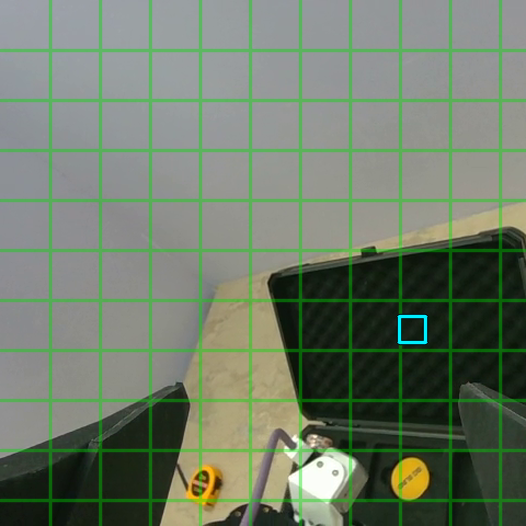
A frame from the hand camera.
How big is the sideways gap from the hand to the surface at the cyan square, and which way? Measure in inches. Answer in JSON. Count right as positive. {"right_in": 4.0}
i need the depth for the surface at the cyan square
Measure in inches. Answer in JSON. {"result_in": 21.9}
